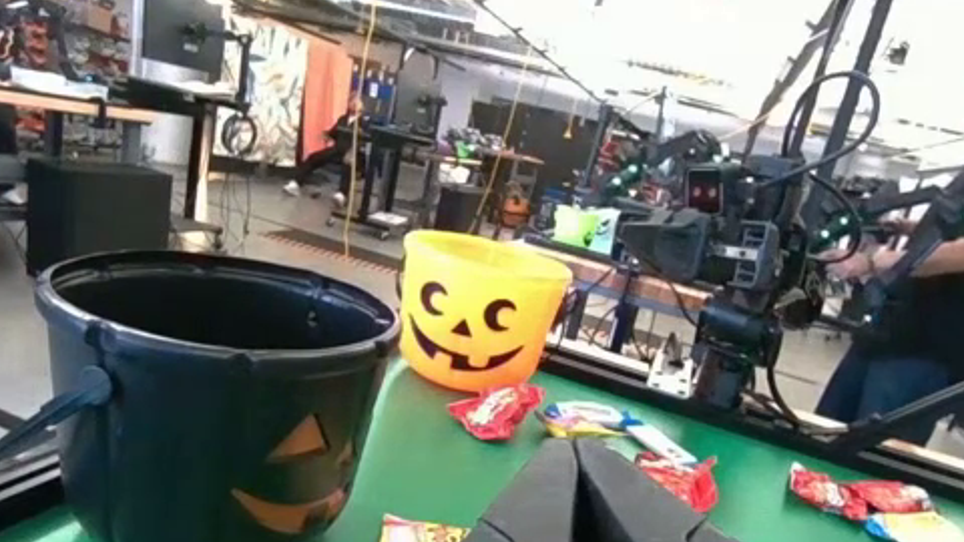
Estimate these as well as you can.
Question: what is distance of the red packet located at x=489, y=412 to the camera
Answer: 58cm

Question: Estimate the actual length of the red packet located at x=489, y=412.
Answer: 8cm

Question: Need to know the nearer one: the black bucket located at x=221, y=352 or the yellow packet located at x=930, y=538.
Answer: The black bucket

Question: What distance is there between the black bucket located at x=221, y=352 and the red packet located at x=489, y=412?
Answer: 33cm

